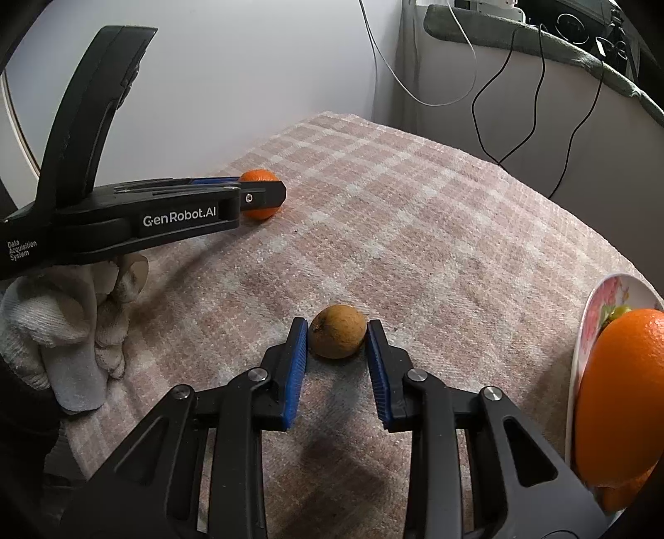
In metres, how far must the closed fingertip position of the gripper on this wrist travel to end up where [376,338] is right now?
0.032

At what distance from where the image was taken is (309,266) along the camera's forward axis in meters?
0.157

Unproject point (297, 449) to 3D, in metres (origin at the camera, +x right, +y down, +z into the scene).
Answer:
(-0.017, 0.086, 0.093)

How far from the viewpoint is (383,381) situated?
0.078m

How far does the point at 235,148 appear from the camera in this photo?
27.9 centimetres

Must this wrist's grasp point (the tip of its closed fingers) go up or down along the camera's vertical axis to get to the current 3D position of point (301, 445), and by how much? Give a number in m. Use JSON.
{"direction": "down", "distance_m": 0.048}

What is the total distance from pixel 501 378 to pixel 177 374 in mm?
177

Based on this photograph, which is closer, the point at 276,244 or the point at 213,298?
the point at 213,298

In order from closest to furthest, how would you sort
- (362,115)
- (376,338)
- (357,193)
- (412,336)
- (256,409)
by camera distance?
(256,409) → (376,338) → (412,336) → (357,193) → (362,115)

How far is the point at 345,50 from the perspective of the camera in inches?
11.93

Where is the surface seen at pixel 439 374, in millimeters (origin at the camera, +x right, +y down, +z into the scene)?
(52, 56, 110)

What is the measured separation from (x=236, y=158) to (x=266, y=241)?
15.5 centimetres

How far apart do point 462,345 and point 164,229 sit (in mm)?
148

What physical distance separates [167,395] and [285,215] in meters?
0.149

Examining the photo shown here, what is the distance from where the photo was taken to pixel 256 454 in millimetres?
49

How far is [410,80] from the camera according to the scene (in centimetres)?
43.6

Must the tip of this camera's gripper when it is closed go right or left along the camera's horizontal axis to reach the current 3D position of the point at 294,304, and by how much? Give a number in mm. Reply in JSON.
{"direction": "left", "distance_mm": 23}

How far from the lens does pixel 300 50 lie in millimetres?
255

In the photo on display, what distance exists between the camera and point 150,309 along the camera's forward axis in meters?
0.143

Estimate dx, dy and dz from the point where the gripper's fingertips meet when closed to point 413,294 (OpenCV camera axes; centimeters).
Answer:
(4.4, -1.8, 1.0)

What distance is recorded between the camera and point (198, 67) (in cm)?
18.2

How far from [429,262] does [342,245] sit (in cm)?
5.7

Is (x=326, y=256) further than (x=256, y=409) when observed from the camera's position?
Yes

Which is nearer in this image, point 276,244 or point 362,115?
point 276,244

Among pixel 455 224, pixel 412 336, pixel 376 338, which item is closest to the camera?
pixel 376 338

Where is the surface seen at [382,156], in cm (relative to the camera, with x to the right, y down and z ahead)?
(4.7, -10.0, 22.8)

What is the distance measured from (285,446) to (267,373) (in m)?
0.049
